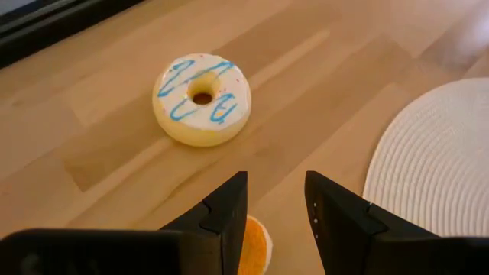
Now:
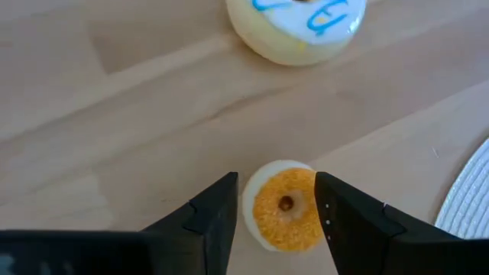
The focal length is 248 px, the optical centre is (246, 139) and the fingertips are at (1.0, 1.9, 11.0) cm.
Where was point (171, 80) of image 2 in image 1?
[131, 182]
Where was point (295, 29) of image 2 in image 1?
[203, 125]
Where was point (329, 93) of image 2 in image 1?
[249, 155]
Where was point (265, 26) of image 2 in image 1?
[184, 129]
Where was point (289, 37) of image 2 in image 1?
[201, 131]
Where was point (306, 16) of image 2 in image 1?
[209, 114]
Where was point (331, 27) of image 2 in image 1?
[229, 115]
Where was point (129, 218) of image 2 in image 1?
out of view
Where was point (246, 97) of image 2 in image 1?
[189, 176]
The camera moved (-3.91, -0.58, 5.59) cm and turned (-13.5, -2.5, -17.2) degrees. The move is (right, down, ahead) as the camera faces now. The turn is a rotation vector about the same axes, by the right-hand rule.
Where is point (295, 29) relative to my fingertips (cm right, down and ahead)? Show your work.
Match in image 1: (203, 125)
Lens distortion: small
Without the rotation = (203, 125) rotated by (13.5, 2.5, 17.2) degrees = (227, 54)
Parallax in x = 227 - 295 = -68 px
Pixels from centre = 227 - 246 = -19 px
Depth = (focal length × move right - pixels from centre × move ahead) / parallax = (248 × (-3.91) - (-19) × 5.59) / (-68) = (-969.68 - (-106.21)) / (-68) = -863.47 / (-68) = 12.7 cm
Right of the camera = (x - centre x) × depth / focal length = (295 - 246) × 12.7 / 248 = 2.5 cm
Down from the camera = (y - centre y) × depth / focal length = (29 - 139) × 12.7 / 248 = -5.6 cm
Offset = (right, down, depth) - fingertips = (2.5, -5.6, 12.7) - (1.0, 1.9, 11.0) = (1.5, -7.5, 1.7) cm
Between the fingers? no
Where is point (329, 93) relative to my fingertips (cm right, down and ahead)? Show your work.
Match in image 1: (249, 155)
Lens distortion: small
Without the rotation = (249, 155) rotated by (13.5, 2.5, 17.2) degrees = (264, 99)
Parallax in x = 264 - 329 = -65 px
Pixels from centre = 264 - 246 = 18 px
Depth = (focal length × move right - pixels from centre × move ahead) / parallax = (248 × (-3.91) - 18 × 5.59) / (-65) = (-969.68 - 100.62) / (-65) = -1070.3 / (-65) = 16.5 cm
Right of the camera = (x - centre x) × depth / focal length = (329 - 246) × 16.5 / 248 = 5.5 cm
Down from the camera = (y - centre y) × depth / focal length = (93 - 139) × 16.5 / 248 = -3.1 cm
Offset = (right, down, depth) - fingertips = (5.5, -3.1, 16.5) - (1.0, 1.9, 11.0) = (4.5, -5.0, 5.5) cm
Between the fingers? no
